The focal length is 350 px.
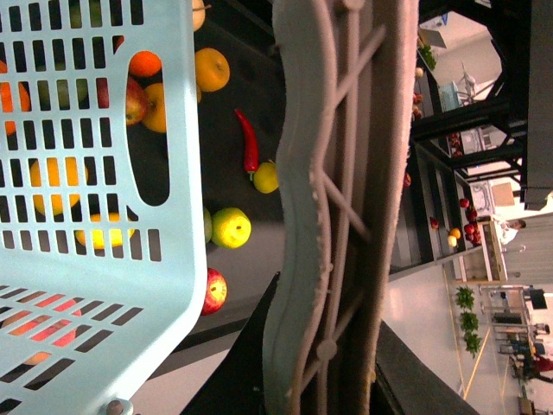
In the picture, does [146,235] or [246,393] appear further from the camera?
[146,235]

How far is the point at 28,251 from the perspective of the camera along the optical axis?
26.6 cm

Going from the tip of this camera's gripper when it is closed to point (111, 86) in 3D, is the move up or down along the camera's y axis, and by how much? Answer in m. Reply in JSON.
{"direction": "up", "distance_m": 0.107}

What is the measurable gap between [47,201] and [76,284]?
2.65 inches

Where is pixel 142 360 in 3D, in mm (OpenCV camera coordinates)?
(-73, 82, 188)

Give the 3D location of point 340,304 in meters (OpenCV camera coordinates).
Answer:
(0.013, 0.019, 0.068)

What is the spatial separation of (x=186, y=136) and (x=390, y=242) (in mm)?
176

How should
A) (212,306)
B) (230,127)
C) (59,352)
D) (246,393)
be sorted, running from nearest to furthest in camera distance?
(246,393), (59,352), (212,306), (230,127)

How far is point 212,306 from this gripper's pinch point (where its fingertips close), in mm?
449

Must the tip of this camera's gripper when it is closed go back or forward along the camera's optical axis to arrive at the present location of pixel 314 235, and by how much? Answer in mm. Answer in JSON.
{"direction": "back", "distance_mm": 38}

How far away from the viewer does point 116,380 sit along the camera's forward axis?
17.3cm

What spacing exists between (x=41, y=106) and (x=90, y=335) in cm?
17.0

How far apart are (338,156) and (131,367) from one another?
17.3cm

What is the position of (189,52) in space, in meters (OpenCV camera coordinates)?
(-0.053, -0.098, 0.212)

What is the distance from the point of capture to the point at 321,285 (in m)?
0.063

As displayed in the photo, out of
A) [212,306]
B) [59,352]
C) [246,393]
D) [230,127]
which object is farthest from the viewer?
[230,127]

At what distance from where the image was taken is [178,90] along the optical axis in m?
0.212

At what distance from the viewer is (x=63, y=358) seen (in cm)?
19.1

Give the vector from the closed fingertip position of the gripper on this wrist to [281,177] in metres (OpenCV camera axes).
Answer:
(-0.008, -0.028, -0.031)

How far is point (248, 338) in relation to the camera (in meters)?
0.074

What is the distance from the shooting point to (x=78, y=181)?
0.280 metres

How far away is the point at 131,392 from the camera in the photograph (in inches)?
6.98

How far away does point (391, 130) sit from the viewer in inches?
2.57

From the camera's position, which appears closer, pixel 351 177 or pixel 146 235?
pixel 351 177

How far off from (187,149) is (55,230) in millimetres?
134

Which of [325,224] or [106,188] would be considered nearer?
[325,224]

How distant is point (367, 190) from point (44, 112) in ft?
0.876
